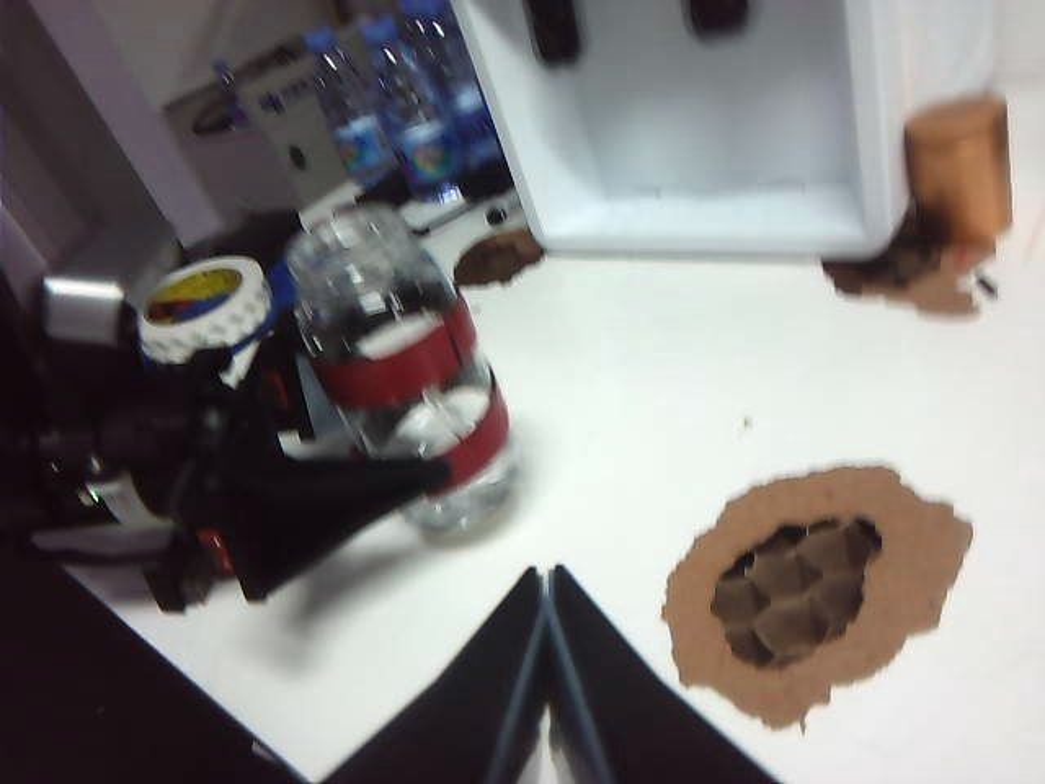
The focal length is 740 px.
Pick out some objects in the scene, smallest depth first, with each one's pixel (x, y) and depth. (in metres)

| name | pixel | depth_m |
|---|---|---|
| plastic water bottle | [389, 338] | 0.265 |
| brown cylindrical container | [959, 173] | 0.370 |
| white box | [784, 133] | 0.431 |
| white tape roll | [221, 301] | 0.596 |
| plastic water bottle | [422, 133] | 0.697 |
| plastic water bottle | [433, 30] | 0.741 |
| plastic water bottle | [355, 126] | 0.854 |

